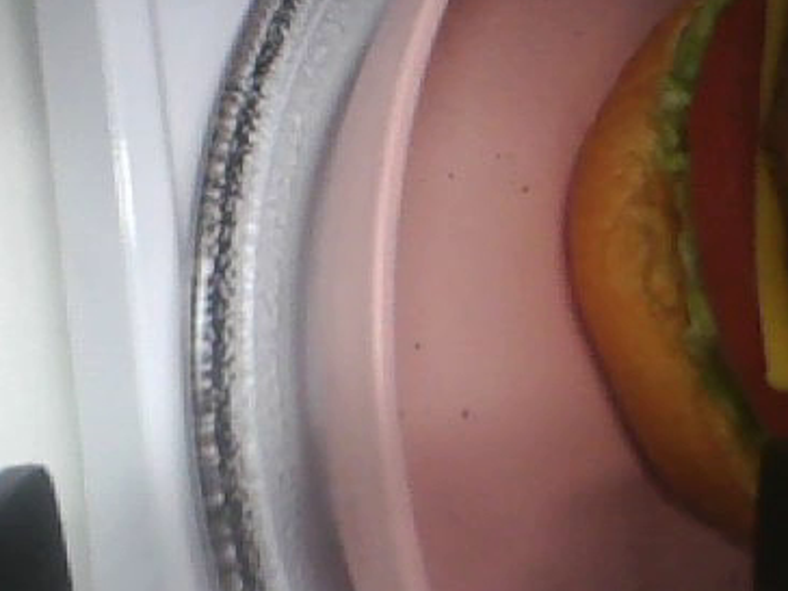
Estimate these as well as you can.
Estimate the distance between the camera and the pink plate located at <505, 308>. Answer in centimeters. Answer: 17.7
For the pink plate located at <505, 308>, what's the left/right correction for the gripper? Answer in centimeters. Answer: 1.9 to the right
Operator check: the burger located at <786, 241> left or right of TCP? Answer: right
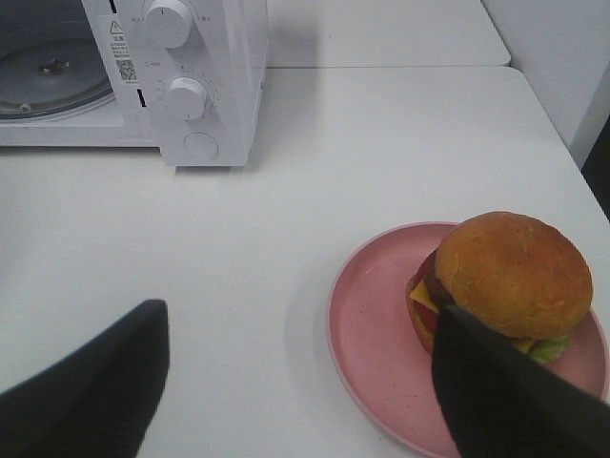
Estimate the distance between the camera and the pink plate located at <373, 323>. Answer in centimeters. Answer: 38.7
For the burger located at <505, 282>, what's the left/right correction for the gripper? Answer in centimeters. Answer: 13.4 to the right
Operator check: the pink plate located at <373, 323> left or right of TCP? Answer: right
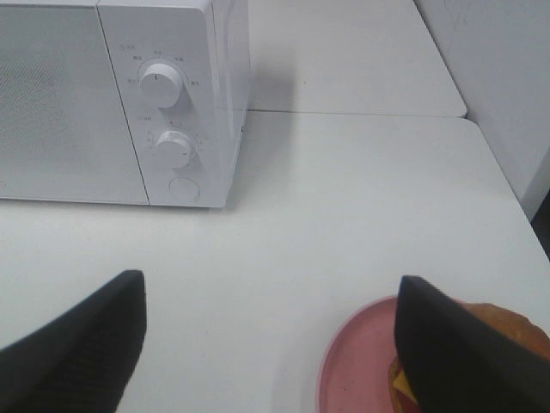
Estimate the distance between the camera and the tall brown-bun burger located at <515, 330>. Answer in centimeters. Answer: 30.6
For the tall brown-bun burger located at <515, 330>, what's the left/right correction for the gripper? Answer in centimeters. Answer: 17.2 to the right
